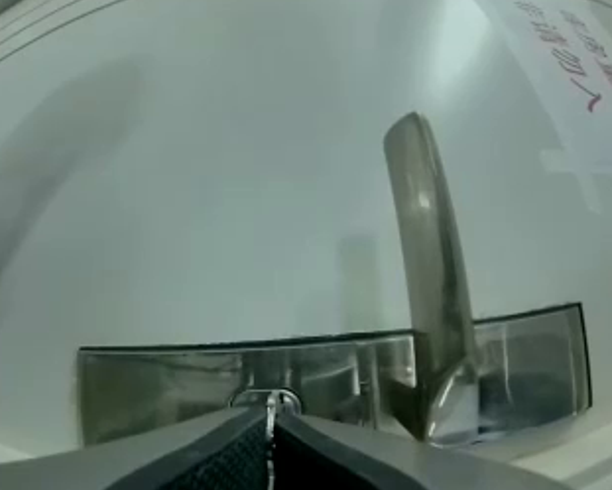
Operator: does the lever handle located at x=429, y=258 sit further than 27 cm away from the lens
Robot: No
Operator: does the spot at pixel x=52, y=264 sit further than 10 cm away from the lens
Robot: Yes
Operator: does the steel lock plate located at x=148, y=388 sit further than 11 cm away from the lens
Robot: Yes
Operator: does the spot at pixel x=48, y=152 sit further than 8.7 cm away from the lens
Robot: Yes
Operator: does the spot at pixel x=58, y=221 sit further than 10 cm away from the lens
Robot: Yes
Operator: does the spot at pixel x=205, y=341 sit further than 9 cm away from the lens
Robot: Yes
